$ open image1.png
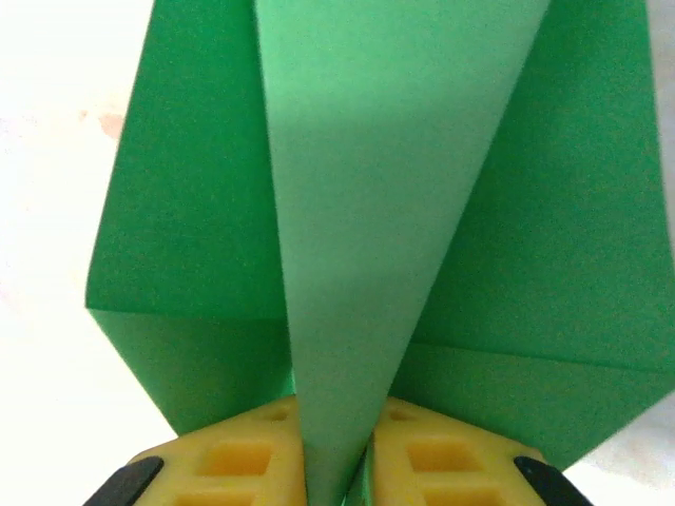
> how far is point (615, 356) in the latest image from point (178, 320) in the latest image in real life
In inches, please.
2.7
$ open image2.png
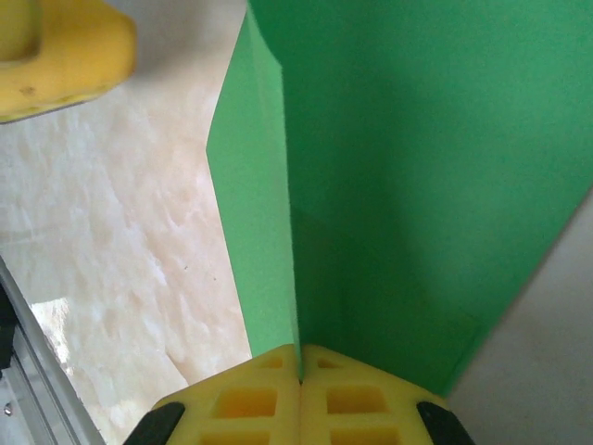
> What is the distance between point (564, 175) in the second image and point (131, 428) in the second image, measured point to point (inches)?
7.5
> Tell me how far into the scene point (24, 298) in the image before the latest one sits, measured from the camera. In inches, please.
5.4
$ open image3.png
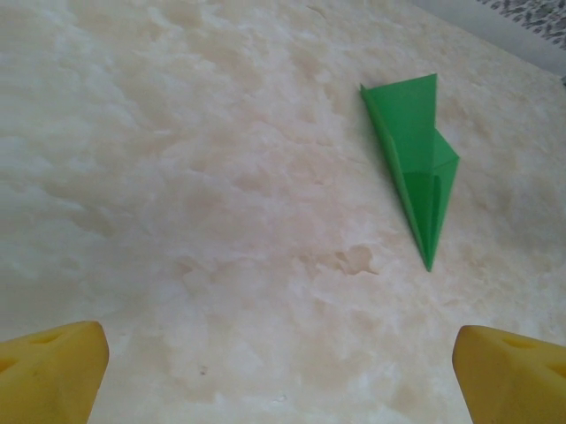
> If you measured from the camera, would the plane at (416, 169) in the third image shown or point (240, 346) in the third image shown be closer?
point (240, 346) in the third image shown
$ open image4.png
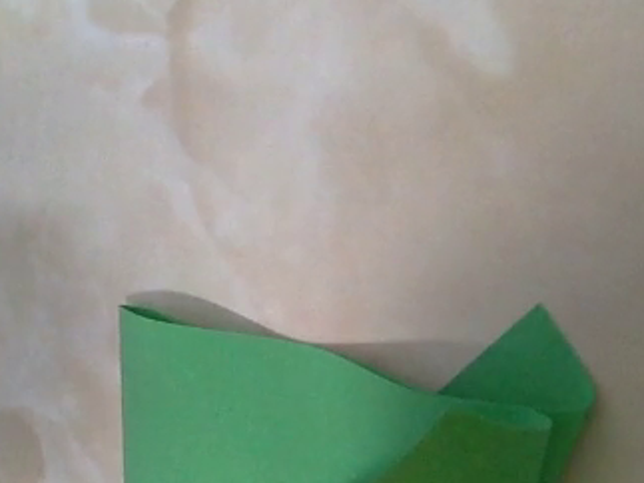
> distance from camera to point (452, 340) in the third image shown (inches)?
12.5
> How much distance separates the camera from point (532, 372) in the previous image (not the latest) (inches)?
2.6
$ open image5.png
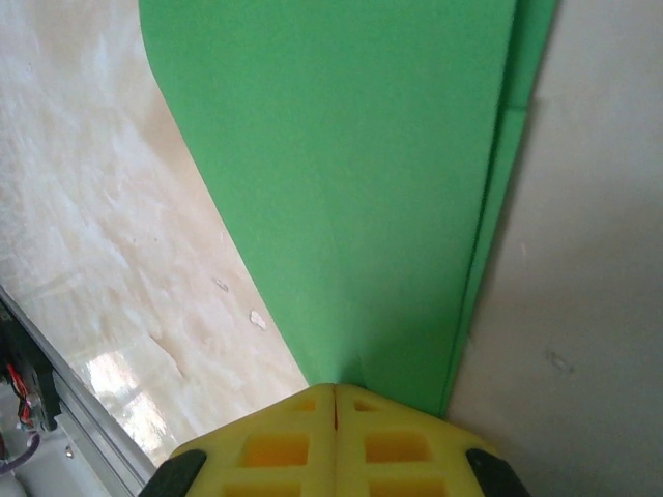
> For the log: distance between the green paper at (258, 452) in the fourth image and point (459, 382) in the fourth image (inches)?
1.4
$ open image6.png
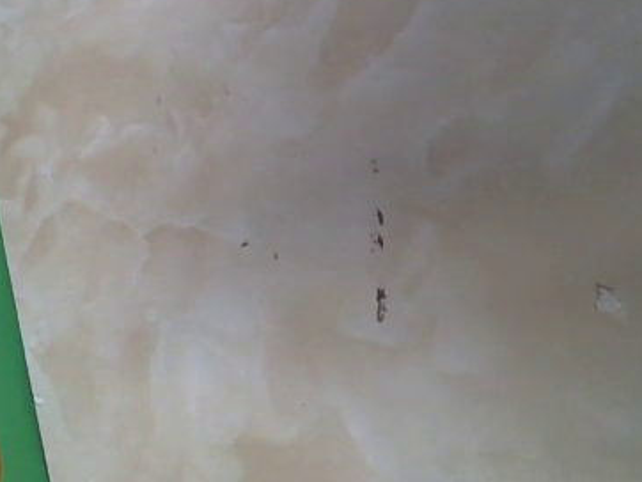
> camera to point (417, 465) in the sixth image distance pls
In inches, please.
5.0
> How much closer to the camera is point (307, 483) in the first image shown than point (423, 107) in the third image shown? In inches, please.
11.0
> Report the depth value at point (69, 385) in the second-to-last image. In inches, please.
10.9
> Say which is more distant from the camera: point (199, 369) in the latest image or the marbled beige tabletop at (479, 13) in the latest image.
point (199, 369) in the latest image
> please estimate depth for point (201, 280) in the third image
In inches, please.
9.4
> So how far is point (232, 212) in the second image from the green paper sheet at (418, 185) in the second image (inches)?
2.4
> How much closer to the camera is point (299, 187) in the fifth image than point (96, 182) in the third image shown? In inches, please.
5.8
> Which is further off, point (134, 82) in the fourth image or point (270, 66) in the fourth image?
point (134, 82) in the fourth image
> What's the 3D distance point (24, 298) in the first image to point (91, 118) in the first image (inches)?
2.7
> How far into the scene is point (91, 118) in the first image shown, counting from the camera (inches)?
4.3
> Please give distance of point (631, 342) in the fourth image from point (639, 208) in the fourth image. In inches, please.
0.5
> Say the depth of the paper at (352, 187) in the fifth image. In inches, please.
3.0
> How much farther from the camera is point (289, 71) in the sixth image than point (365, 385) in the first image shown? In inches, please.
3.0
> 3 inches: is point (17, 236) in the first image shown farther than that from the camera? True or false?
True.
